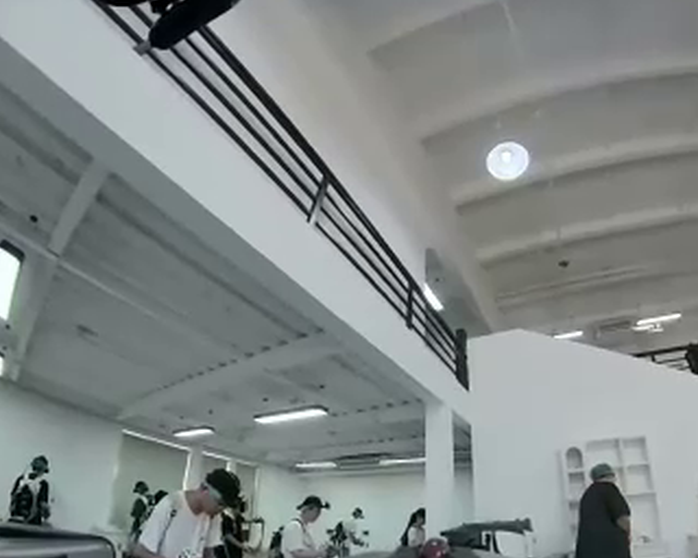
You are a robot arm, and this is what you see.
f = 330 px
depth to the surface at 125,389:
4.70 m
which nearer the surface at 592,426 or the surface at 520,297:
the surface at 592,426
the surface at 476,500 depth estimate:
3.22 m
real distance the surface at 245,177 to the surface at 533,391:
3.94 m
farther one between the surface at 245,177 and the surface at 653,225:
the surface at 653,225
